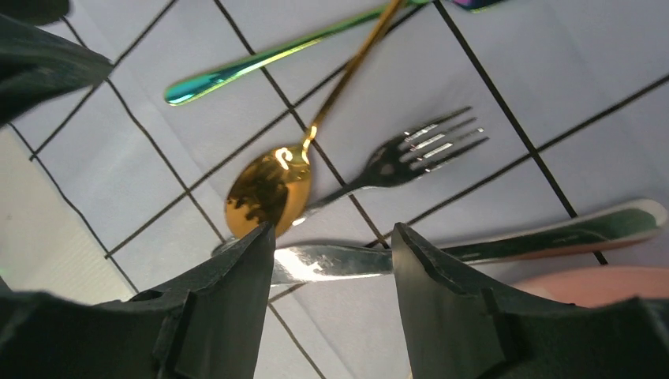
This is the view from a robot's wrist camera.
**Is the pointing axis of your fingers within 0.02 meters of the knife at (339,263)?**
No

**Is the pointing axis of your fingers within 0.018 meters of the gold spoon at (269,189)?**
No

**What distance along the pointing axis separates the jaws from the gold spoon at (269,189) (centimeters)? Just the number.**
2.5

